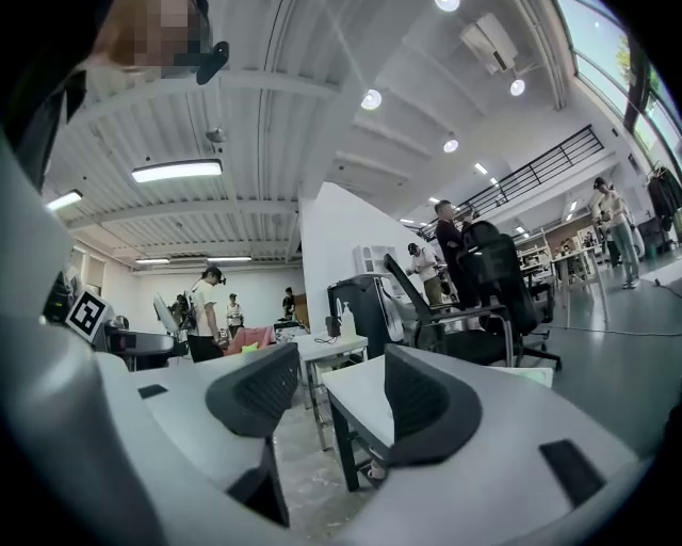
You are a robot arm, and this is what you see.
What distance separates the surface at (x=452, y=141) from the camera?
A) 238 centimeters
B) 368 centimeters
B
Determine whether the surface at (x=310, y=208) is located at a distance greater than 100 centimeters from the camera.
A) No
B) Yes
B
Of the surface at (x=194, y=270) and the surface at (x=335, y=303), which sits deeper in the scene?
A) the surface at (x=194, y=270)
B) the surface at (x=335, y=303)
A
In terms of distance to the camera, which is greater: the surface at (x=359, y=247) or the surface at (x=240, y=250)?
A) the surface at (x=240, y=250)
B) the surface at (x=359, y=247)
A
